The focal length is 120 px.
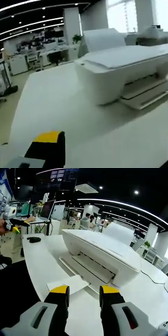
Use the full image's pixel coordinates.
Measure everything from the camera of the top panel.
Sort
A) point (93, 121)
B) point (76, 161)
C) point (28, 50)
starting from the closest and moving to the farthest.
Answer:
point (76, 161), point (93, 121), point (28, 50)

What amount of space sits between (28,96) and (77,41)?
358.2 cm

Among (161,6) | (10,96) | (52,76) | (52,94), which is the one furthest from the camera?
(10,96)

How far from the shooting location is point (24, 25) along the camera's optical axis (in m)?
5.323

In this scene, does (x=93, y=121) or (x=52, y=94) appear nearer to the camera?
(x=93, y=121)

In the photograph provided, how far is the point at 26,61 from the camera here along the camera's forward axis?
5.094 meters

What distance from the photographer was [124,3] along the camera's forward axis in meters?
3.266

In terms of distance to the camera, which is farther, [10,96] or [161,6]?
[10,96]

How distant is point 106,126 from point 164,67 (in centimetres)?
37.0

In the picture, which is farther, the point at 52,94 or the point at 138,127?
the point at 52,94

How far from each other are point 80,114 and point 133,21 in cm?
375.7

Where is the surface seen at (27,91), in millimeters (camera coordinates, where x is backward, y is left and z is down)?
(-714, 357, 52)

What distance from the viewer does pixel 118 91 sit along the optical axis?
393mm

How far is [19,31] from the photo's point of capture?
536.4 centimetres

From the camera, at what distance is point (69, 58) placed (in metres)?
3.687

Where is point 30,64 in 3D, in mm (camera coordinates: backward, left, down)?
(-5193, 2441, -822)

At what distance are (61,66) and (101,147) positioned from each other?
101.5 cm

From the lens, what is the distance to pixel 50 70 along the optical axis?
1.125 meters

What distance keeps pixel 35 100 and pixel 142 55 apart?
1.718 ft

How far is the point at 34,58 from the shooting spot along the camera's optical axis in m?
5.143

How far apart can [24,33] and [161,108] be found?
6.729m

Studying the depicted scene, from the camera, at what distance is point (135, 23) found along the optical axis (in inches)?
124.38

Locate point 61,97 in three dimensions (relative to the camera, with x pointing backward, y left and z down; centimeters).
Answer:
(-55.9, 10.2, 6.2)
